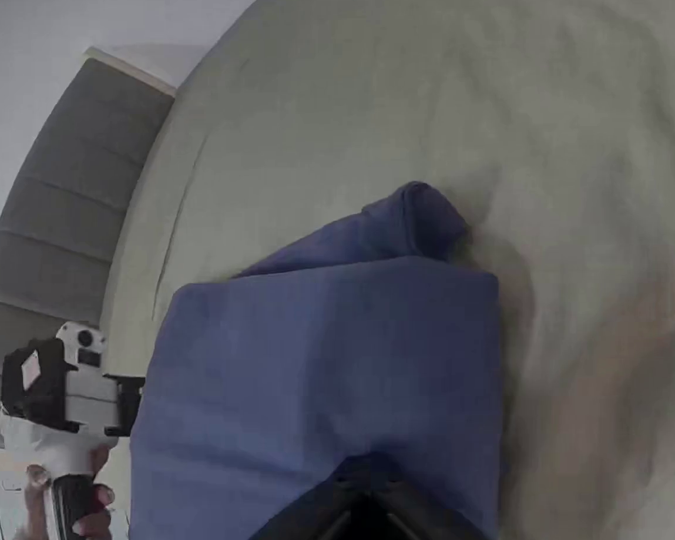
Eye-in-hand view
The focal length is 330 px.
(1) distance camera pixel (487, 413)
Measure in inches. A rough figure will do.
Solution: 4 inches
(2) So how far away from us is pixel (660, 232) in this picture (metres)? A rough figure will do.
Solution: 0.07 metres
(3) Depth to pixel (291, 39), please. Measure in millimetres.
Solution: 338 millimetres
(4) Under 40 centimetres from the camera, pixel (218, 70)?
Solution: no
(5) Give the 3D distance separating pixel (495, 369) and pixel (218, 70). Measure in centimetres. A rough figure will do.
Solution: 70 centimetres
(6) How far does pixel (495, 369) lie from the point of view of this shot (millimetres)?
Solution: 96 millimetres
